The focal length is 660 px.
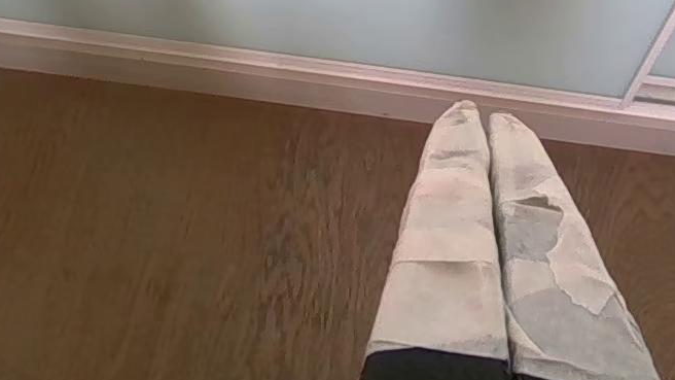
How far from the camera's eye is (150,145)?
0.881m

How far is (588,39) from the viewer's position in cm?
69.3

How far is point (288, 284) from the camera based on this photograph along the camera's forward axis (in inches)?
31.21

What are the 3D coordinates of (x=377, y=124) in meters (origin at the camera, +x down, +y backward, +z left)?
(-0.088, -0.883, -0.054)

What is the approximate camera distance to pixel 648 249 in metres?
0.798

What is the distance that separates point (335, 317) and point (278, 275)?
8.5cm

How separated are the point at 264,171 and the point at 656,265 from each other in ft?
1.665

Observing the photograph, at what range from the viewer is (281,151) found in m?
0.871

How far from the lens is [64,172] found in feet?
2.851

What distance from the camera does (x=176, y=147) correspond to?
880 mm

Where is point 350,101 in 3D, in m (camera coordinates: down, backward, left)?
(-0.116, -0.870, -0.018)

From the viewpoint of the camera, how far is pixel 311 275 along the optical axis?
0.796 meters

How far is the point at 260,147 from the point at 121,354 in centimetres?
29.3

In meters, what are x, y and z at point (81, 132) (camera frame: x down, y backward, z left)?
(-0.075, -0.894, 0.325)

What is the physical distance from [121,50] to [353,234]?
1.226 feet

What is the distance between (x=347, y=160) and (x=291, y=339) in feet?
0.777

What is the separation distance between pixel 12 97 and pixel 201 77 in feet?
0.829

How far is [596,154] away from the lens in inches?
33.81
